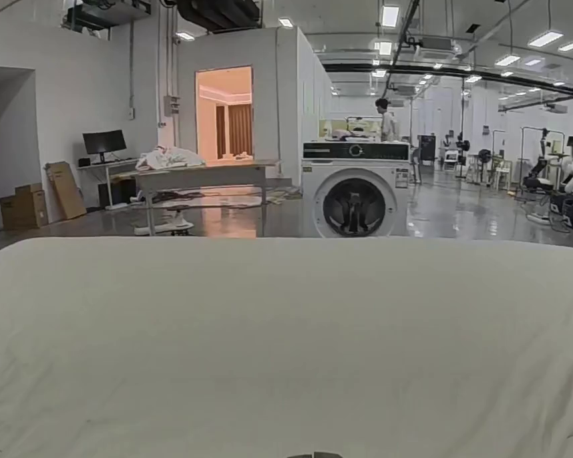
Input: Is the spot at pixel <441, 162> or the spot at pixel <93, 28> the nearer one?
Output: The spot at pixel <93, 28>
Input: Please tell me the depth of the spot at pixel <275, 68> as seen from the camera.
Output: Around 6.71 meters
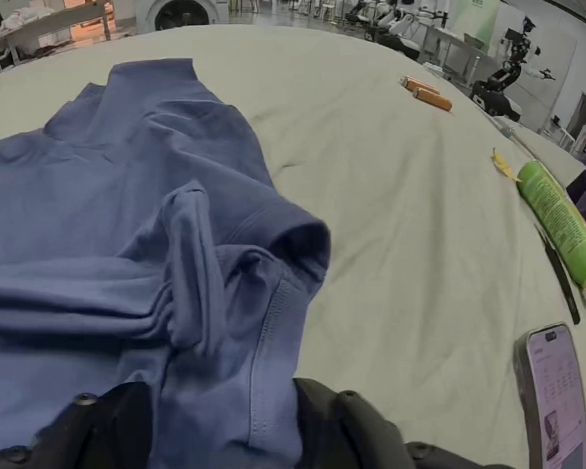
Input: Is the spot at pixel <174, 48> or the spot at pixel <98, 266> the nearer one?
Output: The spot at pixel <98, 266>
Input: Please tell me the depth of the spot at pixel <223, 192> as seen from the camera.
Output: Around 0.13 meters
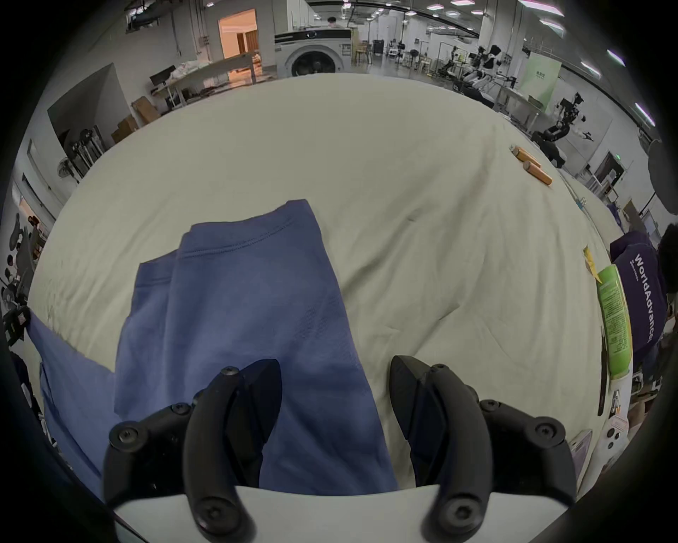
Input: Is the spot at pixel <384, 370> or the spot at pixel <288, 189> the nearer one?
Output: The spot at pixel <384, 370>
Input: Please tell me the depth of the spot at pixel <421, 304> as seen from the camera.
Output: Around 0.12 meters
